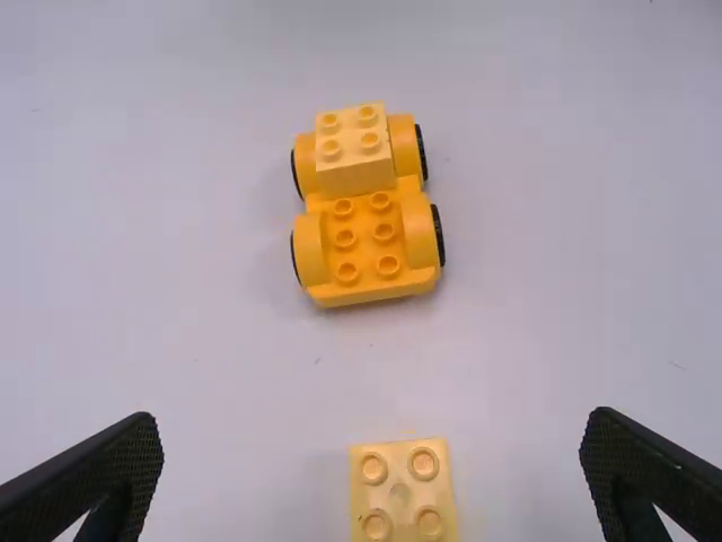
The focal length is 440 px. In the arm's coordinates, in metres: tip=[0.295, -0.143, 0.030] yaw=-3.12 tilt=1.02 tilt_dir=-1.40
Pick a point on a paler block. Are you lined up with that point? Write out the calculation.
Paler block: pixel (355, 169)
Going straight down, the gripper lands at: (409, 466)
Offset right in the image ≈ -0.013 m
Offset up in the image ≈ 0.108 m
Image right, in the arm's axes = (cos(yaw), sin(yaw)) = (cos(-3.12), sin(-3.12)) = (-1.000, -0.022)
Image up, in the arm's axes = (-sin(yaw), cos(yaw)) = (0.022, -1.000)
Move = offset right × image right + offset up × image up = -0.013 × (-1.000, -0.022) + 0.108 × (0.022, -1.000) = (0.015, -0.108) m
Target = tip + move = (0.295, -0.143) + (0.015, -0.108) = (0.310, -0.251) m
Distance to move = √(0.015² + (-0.108)²) = 0.109 m
Lined up (within 0.02 m)? 0.109 ≥ 0.02, so no
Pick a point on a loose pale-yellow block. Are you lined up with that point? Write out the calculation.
Loose pale-yellow block: pixel (401, 492)
Going straight down, the gripper lands at: (409, 466)
Offset right in the image ≈ -0.002 m
Offset up in the image ≈ -0.008 m
Image right, in the arm's axes = (cos(yaw), sin(yaw)) = (cos(-3.12), sin(-3.12)) = (-1.000, -0.022)
Image up, in the arm's axes = (-sin(yaw), cos(yaw)) = (0.022, -1.000)
Move = offset right × image right + offset up × image up = -0.002 × (-1.000, -0.022) + (-0.008) × (0.022, -1.000) = (0.002, 0.008) m
Target = tip + move = (0.295, -0.143) + (0.002, 0.008) = (0.297, -0.135) m
Distance to move = √(0.002² + 0.008²) = 0.008 m
Lined up (within 0.02 m)? 0.008 < 0.02, so yes
